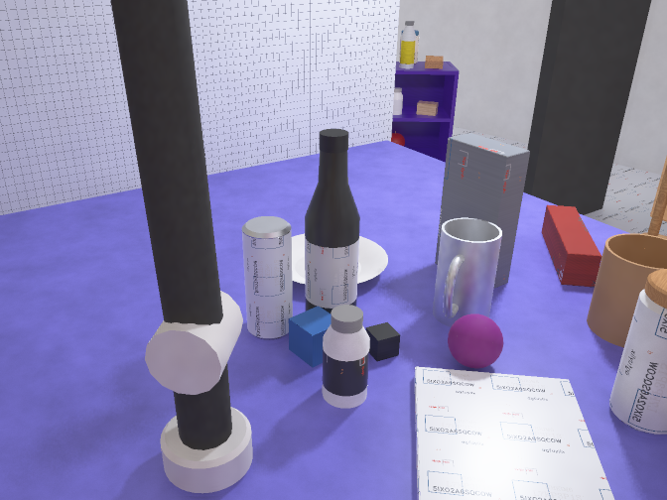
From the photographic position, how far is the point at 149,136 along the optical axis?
37.0cm

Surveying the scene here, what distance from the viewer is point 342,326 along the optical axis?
552mm

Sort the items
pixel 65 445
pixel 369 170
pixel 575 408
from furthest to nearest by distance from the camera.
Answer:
pixel 369 170
pixel 575 408
pixel 65 445

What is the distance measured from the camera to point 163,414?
0.57 meters

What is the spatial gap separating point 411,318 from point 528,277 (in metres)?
0.20

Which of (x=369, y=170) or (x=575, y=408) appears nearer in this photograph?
(x=575, y=408)

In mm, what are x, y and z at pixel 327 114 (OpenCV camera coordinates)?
(-14, -287, 1279)

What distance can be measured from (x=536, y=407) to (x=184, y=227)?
0.38 meters

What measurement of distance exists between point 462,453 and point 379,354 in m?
0.16

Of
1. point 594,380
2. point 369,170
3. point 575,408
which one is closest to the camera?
point 575,408

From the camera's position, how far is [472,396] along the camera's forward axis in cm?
58.6

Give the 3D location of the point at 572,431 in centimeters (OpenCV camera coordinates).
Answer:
(21.3, 16.2, 54.8)

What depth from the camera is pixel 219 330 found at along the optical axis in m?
0.44

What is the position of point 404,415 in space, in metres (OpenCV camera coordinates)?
(0.067, 0.158, 0.579)

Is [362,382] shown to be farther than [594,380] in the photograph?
No

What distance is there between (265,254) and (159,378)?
215 mm

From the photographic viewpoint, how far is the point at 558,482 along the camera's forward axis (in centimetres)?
49.5

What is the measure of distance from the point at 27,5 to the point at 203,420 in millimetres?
749

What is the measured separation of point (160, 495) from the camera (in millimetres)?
486

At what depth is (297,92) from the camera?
1.22 meters

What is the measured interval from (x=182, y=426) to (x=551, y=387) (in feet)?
1.17

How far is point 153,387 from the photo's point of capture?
23.83 inches
